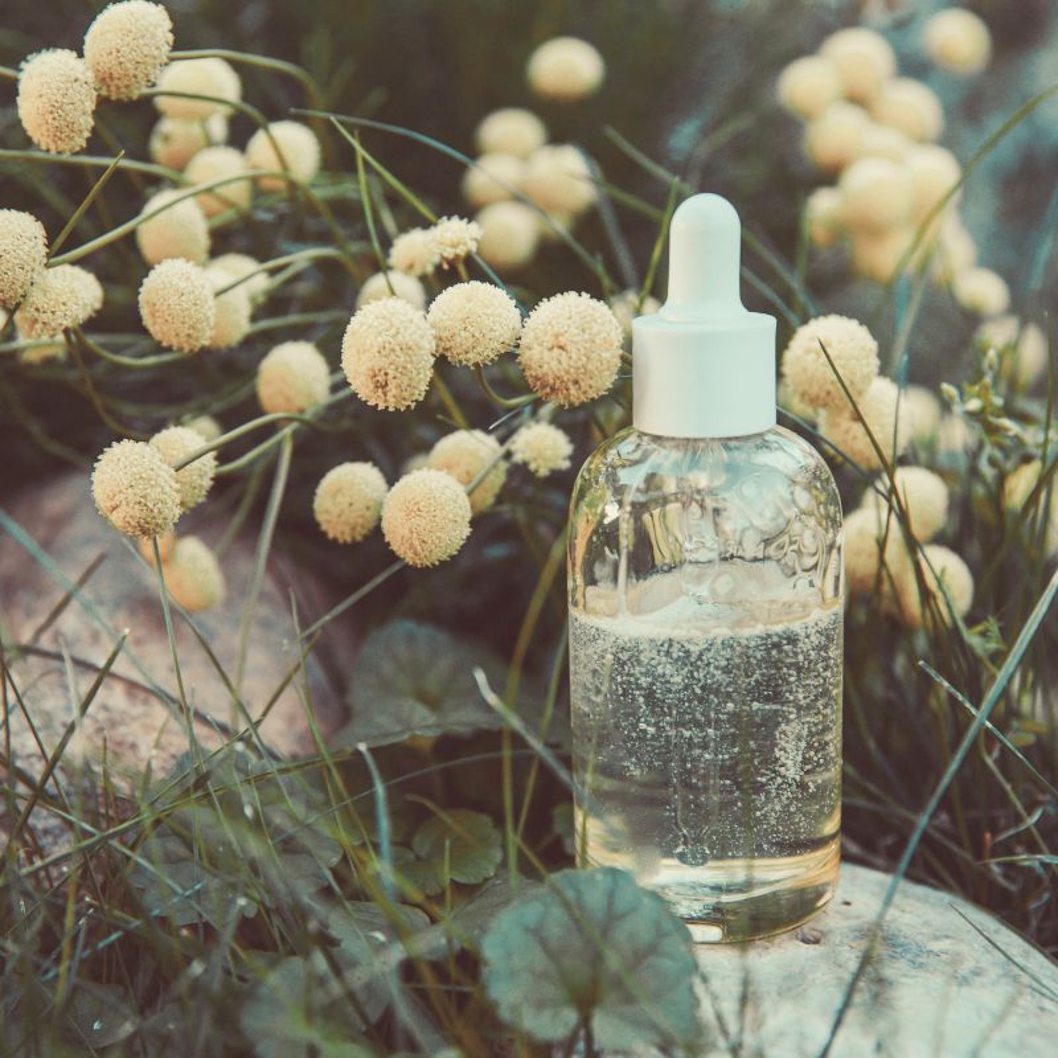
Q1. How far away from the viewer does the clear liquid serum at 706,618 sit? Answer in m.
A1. 0.284 metres

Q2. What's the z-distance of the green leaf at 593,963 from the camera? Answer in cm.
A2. 25.3 centimetres

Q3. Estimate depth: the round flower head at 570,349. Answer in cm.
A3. 27.5 centimetres

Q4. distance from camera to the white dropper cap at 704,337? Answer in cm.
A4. 27.1 centimetres

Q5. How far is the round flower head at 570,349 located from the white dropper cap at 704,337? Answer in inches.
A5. 0.8 inches

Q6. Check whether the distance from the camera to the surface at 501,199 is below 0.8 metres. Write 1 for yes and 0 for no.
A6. 1

